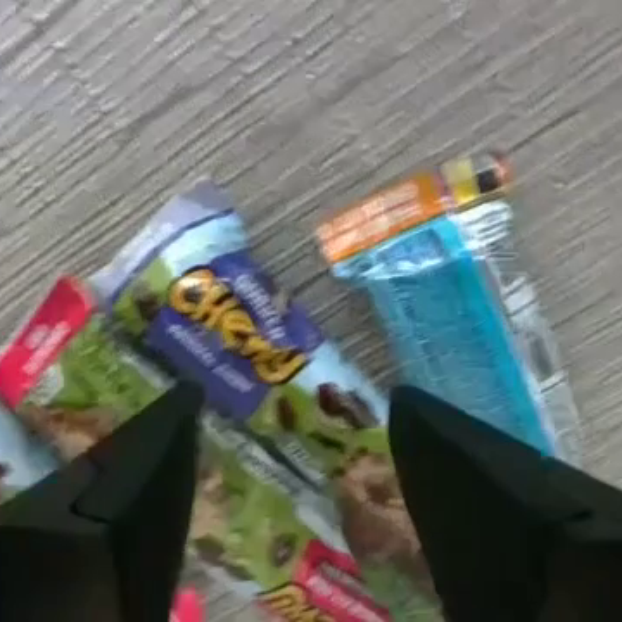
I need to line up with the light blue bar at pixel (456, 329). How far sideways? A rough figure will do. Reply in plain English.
The arm's lateral step to align the jaws with the light blue bar at pixel (456, 329) is 35 mm right.
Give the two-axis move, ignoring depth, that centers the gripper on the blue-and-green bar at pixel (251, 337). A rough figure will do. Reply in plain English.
Lining up the fingers on the blue-and-green bar at pixel (251, 337) means moving them 11 mm left and 7 mm up.
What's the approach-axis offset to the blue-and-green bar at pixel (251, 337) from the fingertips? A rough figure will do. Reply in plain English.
The along-axis distance from the fingertips to the blue-and-green bar at pixel (251, 337) works out to 22 mm.
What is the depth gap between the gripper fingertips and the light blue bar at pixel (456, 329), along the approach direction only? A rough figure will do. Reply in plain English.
The approach-axis offset between the TCP and the light blue bar at pixel (456, 329) is 20 mm.
